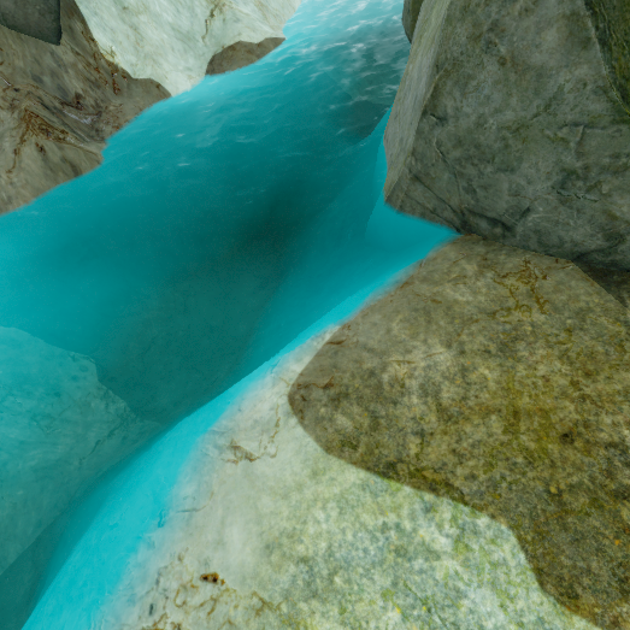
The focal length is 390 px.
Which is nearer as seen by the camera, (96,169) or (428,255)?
(428,255)

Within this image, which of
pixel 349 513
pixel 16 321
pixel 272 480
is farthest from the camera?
pixel 16 321

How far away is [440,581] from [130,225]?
14122 millimetres

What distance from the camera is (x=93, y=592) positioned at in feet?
18.5

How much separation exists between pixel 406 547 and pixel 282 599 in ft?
5.27

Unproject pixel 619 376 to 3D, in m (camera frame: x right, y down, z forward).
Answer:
(4.32, 0.84, 5.90)

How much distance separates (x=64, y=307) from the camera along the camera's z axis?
12844 millimetres

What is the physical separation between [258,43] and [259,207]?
8023mm

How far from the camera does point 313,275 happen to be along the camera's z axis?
12.7m

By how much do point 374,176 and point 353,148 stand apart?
4707mm

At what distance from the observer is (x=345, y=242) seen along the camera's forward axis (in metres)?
12.4

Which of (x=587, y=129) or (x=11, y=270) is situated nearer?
(x=587, y=129)

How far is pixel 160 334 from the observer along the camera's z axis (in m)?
14.3

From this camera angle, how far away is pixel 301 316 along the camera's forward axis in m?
11.5

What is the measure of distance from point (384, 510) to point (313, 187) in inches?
524

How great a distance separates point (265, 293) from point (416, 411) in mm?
9441

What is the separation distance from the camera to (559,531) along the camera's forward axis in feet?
16.1

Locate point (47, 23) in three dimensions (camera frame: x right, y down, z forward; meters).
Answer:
(-9.67, -10.54, 12.53)

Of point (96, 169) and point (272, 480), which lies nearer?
point (272, 480)

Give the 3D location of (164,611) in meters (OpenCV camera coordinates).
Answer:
(-1.92, 3.73, 5.05)

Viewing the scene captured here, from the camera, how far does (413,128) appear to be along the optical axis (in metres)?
7.66

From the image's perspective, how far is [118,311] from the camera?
45.5ft

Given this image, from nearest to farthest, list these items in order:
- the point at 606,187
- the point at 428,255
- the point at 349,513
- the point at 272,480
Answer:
the point at 349,513 < the point at 272,480 < the point at 606,187 < the point at 428,255
